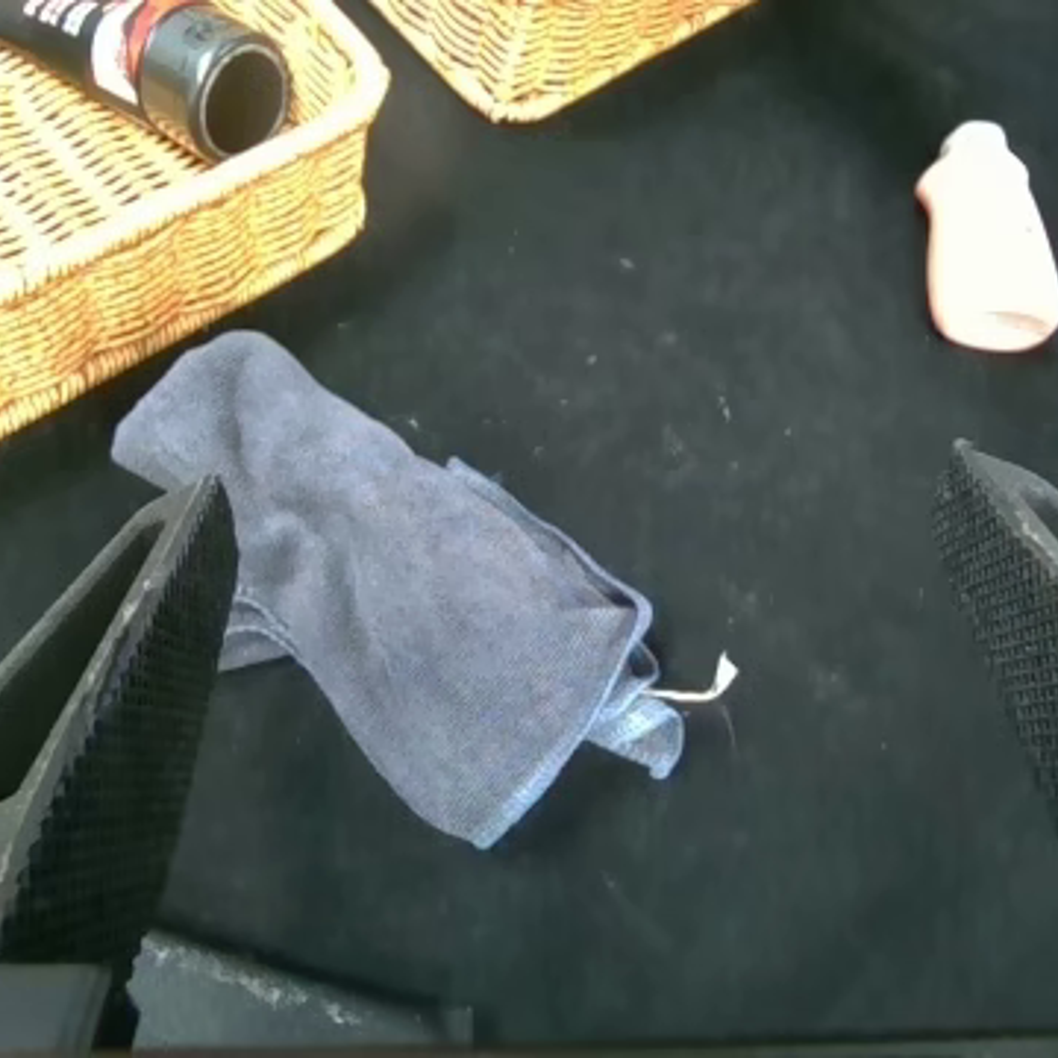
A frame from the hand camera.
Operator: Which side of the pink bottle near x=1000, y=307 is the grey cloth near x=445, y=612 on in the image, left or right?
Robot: left
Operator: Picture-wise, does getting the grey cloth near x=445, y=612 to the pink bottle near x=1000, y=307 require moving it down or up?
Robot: up
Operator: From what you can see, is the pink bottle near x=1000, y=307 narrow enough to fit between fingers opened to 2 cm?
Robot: no
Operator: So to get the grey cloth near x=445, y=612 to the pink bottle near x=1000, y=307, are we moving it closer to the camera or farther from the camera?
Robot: farther
